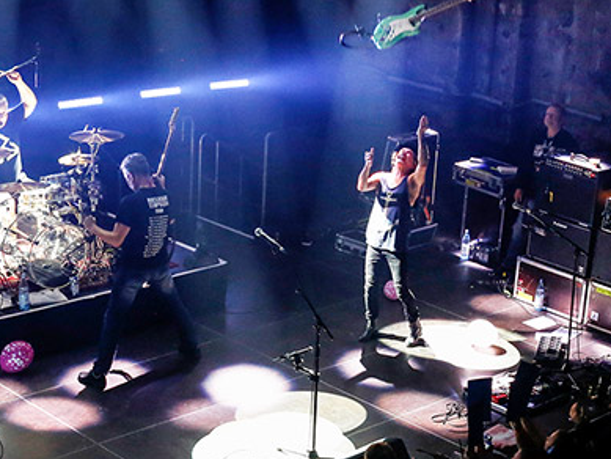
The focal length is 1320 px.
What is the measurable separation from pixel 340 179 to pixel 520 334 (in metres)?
3.31

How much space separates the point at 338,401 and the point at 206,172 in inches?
163

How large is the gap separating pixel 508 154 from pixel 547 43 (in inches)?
40.1

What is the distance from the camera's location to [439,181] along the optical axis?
468 inches

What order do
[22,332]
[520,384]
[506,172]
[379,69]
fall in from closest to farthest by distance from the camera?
1. [520,384]
2. [22,332]
3. [506,172]
4. [379,69]

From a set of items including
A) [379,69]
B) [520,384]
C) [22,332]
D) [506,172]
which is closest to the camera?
[520,384]

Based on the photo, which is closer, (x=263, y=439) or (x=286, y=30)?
(x=263, y=439)

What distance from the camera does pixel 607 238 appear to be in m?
9.86

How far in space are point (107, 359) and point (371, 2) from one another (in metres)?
5.63

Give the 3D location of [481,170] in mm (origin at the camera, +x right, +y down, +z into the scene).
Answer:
(1467, -490, 10981)

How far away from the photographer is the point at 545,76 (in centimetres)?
1146

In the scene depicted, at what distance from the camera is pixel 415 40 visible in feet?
40.9

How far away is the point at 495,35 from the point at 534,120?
0.84 metres

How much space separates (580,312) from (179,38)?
454 centimetres

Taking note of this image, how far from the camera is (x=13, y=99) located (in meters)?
10.7

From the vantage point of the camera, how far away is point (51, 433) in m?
7.90

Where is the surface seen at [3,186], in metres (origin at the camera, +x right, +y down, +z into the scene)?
(-2.19, -0.31, 9.61)

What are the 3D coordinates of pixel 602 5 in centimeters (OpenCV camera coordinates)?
(246, -185, 1090)

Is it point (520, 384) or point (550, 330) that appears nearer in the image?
point (520, 384)

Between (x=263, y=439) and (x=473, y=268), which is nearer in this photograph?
(x=263, y=439)

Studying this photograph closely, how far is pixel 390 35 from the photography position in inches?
478

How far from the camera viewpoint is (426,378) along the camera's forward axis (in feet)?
29.1

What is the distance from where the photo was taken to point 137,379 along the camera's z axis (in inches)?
341
